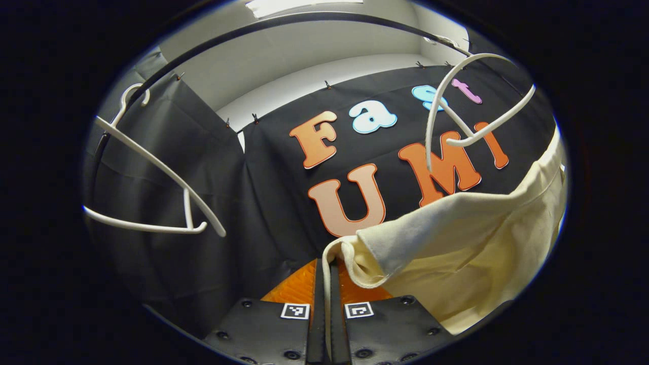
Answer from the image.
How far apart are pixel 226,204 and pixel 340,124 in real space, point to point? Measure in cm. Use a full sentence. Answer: Pixel 226,204 and pixel 340,124 sit about 69.2cm from each other.
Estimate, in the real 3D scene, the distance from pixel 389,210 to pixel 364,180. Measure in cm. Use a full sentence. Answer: As the crow flies, pixel 389,210 to pixel 364,180 is 17.7cm.
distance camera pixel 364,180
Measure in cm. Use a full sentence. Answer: The scene depth at pixel 364,180 is 67.3cm.
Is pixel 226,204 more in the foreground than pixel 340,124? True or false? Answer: True
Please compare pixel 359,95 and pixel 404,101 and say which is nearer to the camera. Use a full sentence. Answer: In this photo, of pixel 359,95 and pixel 404,101, the one closer to the camera is pixel 404,101.
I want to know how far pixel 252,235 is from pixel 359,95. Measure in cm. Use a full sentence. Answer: The Euclidean distance from pixel 252,235 to pixel 359,95 measures 99.1cm.
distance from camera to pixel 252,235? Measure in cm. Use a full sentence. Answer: Along the camera's viewing axis, pixel 252,235 is 68.5cm out.
